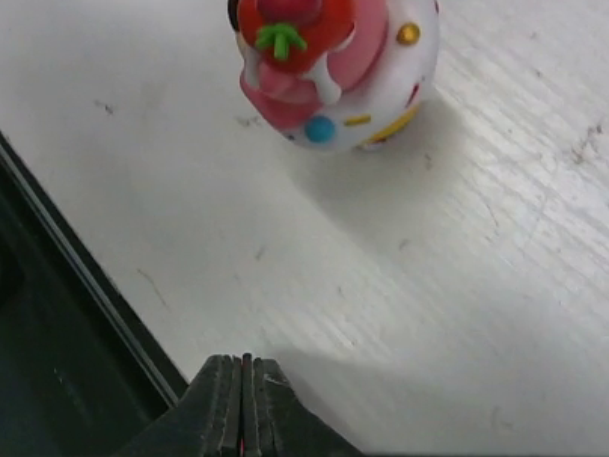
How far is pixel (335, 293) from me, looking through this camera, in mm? about 158 millimetres
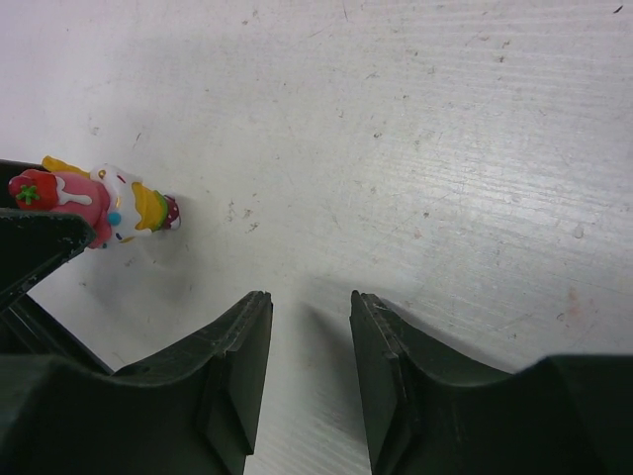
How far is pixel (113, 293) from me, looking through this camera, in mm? about 242 millimetres
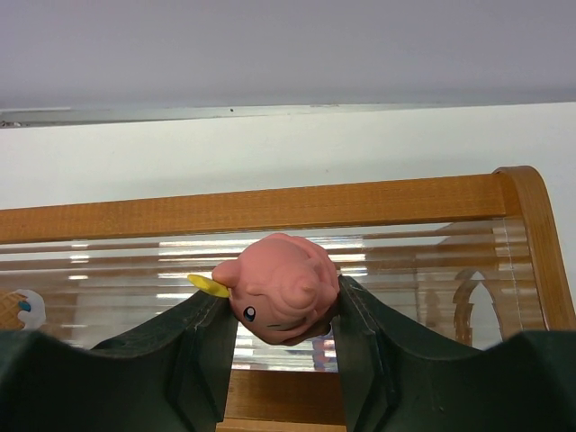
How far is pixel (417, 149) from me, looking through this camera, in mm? about 459 millimetres
